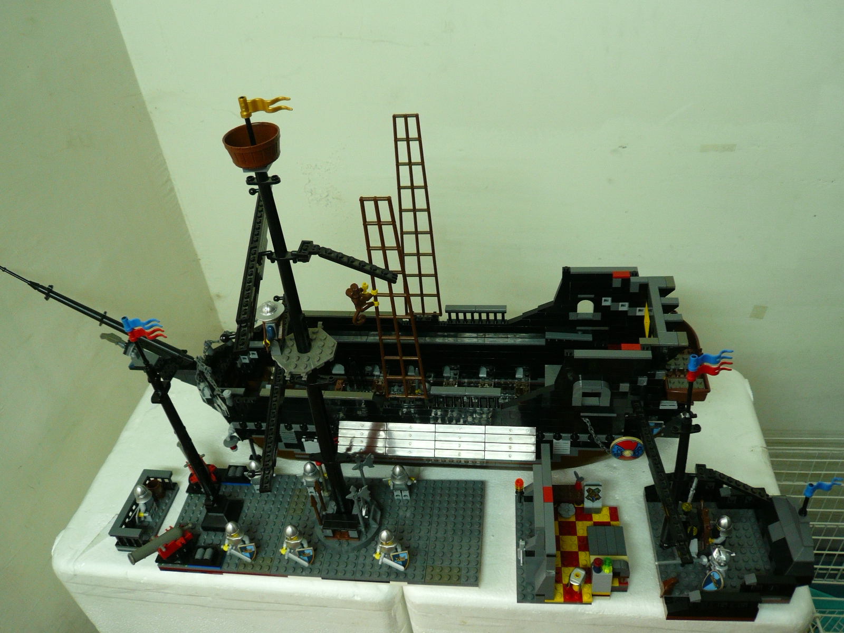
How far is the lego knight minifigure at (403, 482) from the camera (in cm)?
67.3
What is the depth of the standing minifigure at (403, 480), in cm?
67.3
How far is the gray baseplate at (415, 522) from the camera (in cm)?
66.7
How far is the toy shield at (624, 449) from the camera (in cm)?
63.4
